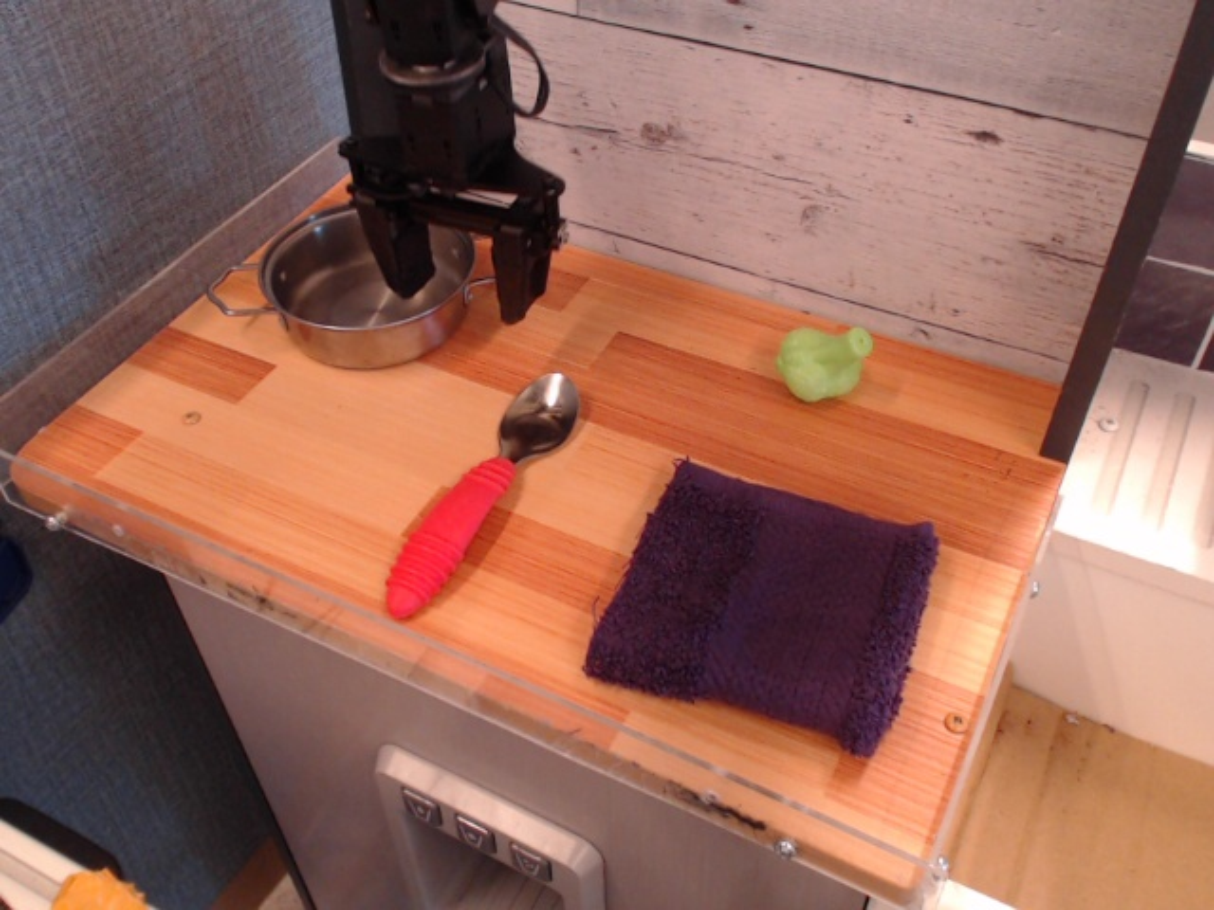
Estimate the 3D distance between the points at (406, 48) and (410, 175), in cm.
5.6
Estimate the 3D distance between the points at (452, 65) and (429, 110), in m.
0.02
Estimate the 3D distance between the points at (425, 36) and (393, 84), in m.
0.02
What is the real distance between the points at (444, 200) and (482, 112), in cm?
4.4
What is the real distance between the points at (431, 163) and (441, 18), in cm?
6.1
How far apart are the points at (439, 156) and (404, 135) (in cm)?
1.6
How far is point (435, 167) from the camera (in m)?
0.46
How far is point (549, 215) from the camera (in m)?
0.46
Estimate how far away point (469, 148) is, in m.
0.45
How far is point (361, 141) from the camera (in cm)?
48.4
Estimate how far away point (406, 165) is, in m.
0.46
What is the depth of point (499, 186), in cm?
45.7
